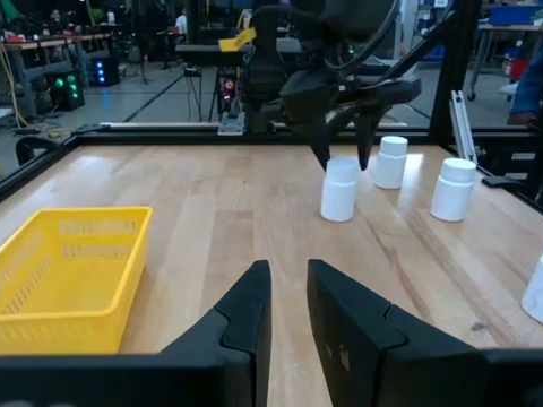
The camera's distance to point 147,286 comes out to 33.8 centimeters.
The camera's distance to point 209,228 comes out to 43.7 centimeters.
The camera's distance to point 137,159 comes out to 65.2 centimeters.
The camera's distance to point 322,158 comes out to 45.8 centimeters.
The camera's distance to point 243,204 comes out to 50.0 centimeters.
The camera's distance to point 499,323 comes out to 31.0 centimeters.
